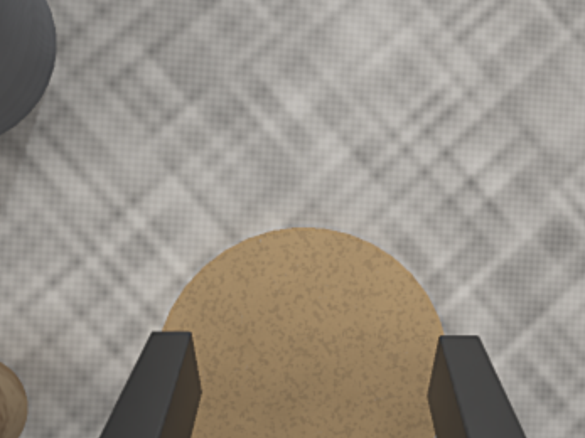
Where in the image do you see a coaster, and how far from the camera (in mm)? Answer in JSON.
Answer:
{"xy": [307, 374], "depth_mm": 142}

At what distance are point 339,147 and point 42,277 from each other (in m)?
0.094

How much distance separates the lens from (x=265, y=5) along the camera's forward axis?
0.479 feet

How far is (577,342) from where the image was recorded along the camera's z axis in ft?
0.487

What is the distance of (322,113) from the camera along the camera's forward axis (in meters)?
0.146

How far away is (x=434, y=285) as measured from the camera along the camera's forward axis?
0.147 meters

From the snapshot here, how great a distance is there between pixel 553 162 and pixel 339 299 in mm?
79

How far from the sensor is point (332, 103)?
14.6 centimetres

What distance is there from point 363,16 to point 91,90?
0.271 ft

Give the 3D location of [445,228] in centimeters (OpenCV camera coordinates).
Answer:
(4.7, 0.3, 14.7)

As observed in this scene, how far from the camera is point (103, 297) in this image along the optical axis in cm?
14.4

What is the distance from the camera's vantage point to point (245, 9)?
146 mm

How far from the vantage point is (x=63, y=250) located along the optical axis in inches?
5.67

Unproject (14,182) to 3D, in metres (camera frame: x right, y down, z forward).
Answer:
(-0.079, -0.010, 0.144)
